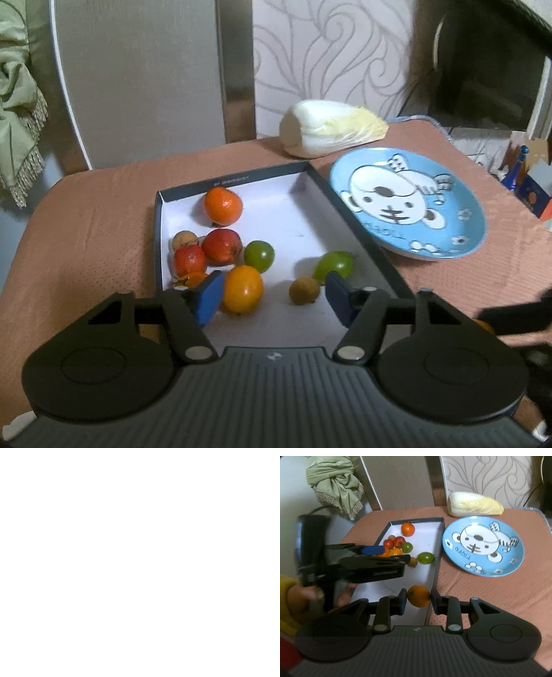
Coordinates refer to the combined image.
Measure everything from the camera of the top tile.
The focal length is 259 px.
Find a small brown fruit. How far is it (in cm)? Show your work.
Location: (303, 290)
Opposite edges: (304, 276), (304, 305)
Span in pixels = 305 - 276 = 29 px
Physical span ≈ 2.2 cm
Distance from the camera = focal length * physical span / span in pixels = 259 * 2.2 / 29 = 19.6 cm
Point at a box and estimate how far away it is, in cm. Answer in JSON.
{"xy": [293, 214], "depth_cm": 28.4}
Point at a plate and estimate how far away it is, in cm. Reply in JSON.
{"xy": [407, 204], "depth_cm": 29.9}
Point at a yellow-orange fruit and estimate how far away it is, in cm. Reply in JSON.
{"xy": [241, 289], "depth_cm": 18.2}
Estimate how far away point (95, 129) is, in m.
0.361
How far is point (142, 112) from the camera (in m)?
0.379
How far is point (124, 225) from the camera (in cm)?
27.3
